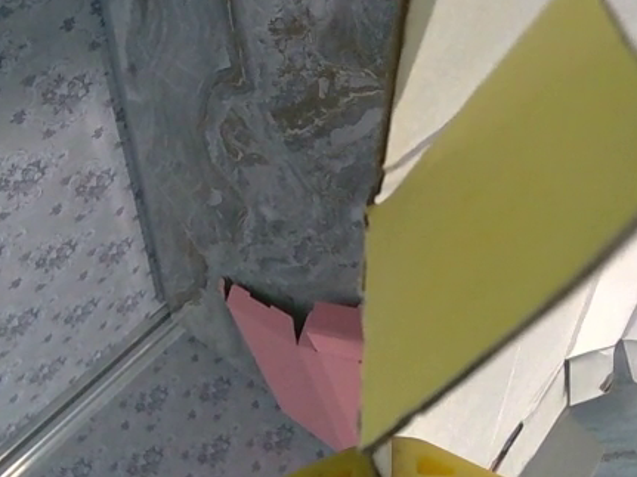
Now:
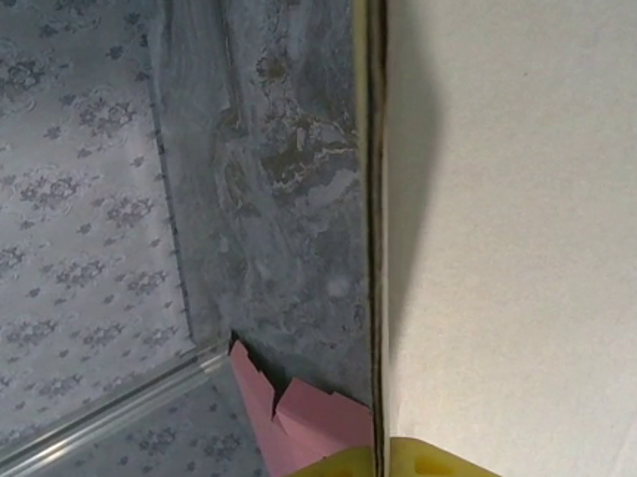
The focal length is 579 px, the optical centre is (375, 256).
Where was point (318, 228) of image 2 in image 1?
[341, 163]
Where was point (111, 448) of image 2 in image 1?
[108, 417]
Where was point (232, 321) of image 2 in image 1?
[224, 268]
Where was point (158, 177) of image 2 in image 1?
[117, 145]
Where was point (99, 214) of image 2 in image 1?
[68, 192]
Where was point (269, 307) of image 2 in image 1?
[276, 246]
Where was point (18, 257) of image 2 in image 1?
out of view
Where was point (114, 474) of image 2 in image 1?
[120, 440]
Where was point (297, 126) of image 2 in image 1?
[320, 76]
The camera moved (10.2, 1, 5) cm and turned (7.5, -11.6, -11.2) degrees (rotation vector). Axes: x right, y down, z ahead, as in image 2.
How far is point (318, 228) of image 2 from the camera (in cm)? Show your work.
Same point in image 1: (341, 163)
Lens distortion: small
Corrected for the turn = (341, 163) rotated by (-7.5, 11.6, 11.2) degrees = (469, 245)
Parallax in x = 469 - 318 = 151 px
Pixels from centre = 469 - 375 = 94 px
Depth = (focal length · move right - pixels from centre · move ahead) / parallax = (579 · 10.2 - 94 · 5) / 151 = (5905.8 - 470) / 151 = 5435.8 / 151 = 36.0 cm
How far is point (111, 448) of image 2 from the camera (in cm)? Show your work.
Same point in image 1: (108, 417)
Lens distortion: small
Corrected for the turn = (108, 417) rotated by (-7.5, 11.6, 11.2) degrees = (200, 443)
Parallax in x = 200 - 111 = 89 px
Pixels from centre = 200 - 375 = -175 px
Depth = (focal length · move right - pixels from centre · move ahead) / parallax = (579 · 10.2 - (-175) · 5) / 89 = (5905.8 - (-875)) / 89 = 6780.8 / 89 = 76.2 cm
